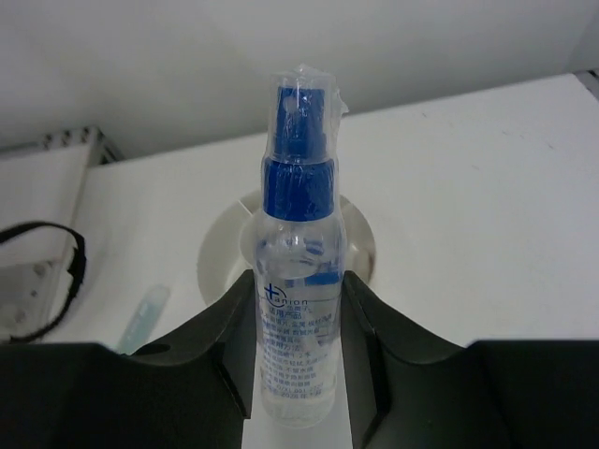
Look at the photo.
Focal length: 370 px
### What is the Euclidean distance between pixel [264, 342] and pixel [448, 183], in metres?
0.362 m

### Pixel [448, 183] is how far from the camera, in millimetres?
436 mm

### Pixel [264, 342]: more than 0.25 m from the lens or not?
Nope

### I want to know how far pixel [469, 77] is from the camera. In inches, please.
23.9 in

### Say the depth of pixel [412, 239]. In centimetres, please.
40.0 cm

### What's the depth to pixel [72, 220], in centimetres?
46.8 cm

